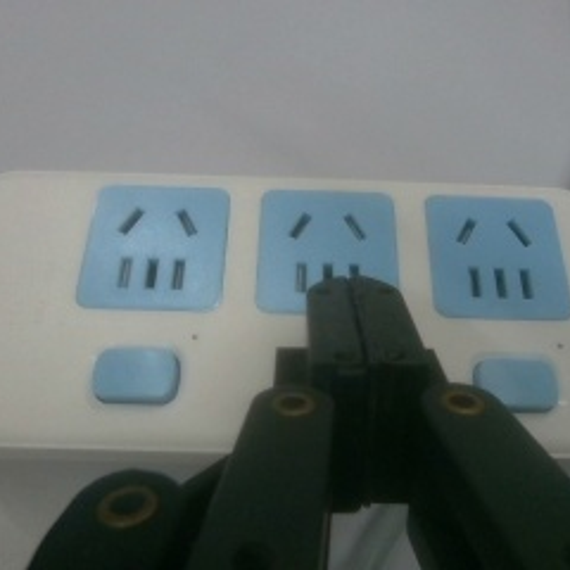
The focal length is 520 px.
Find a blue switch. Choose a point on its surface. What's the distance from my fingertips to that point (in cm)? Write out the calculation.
Where the fingertips would meet: at (344, 315), depth ≈ 11.2 cm
Blue switch: at (138, 374), depth ≈ 11.1 cm
Forward = object depth - fingertip depth = 11.1 - 11.2 = -0.1 cm
Right of the fingertips ≈ -4.4 cm
Down from the fingertips ≈ 1.3 cm
Distance = √(forward² + right² + down²) = √((-0.1)² + (-4.4)² + 1.3²) = 4.6 cm
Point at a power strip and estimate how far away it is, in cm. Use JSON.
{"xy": [117, 314], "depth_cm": 11.8}
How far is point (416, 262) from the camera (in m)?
0.13
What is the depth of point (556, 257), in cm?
12.8
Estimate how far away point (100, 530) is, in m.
0.05
